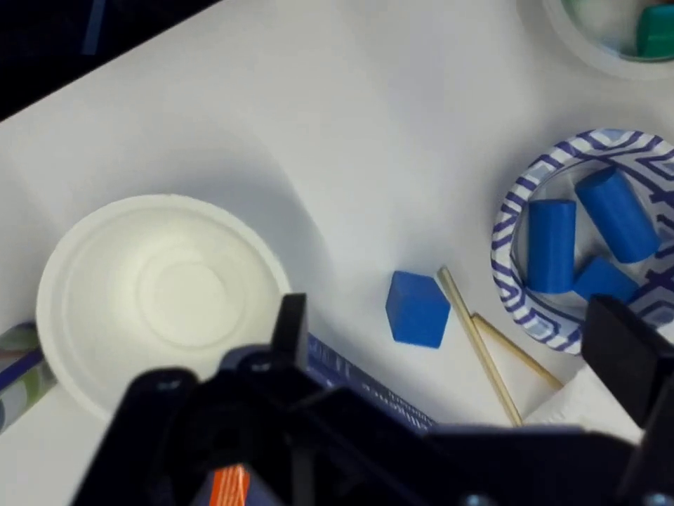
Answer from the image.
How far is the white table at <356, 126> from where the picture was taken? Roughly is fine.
About 0.35 m
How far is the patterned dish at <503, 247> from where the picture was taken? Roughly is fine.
About 0.33 m
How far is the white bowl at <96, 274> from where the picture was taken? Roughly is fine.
About 0.34 m
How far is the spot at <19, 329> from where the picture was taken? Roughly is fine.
About 0.34 m
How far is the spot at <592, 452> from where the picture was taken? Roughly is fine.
About 0.09 m
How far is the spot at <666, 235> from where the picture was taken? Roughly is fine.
About 0.36 m
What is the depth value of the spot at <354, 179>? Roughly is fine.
About 0.36 m
